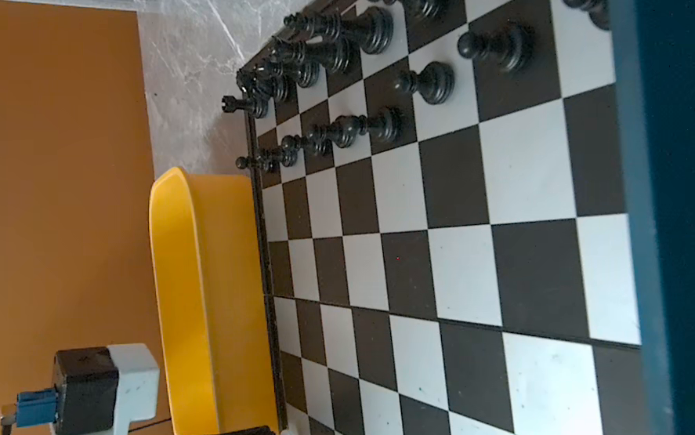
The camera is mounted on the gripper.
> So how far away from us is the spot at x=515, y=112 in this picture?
About 0.182 meters
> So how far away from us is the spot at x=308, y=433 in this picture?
About 0.350 meters
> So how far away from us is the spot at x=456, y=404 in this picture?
About 0.222 meters
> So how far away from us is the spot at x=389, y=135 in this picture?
About 0.236 meters
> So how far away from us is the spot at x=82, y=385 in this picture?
About 0.251 meters
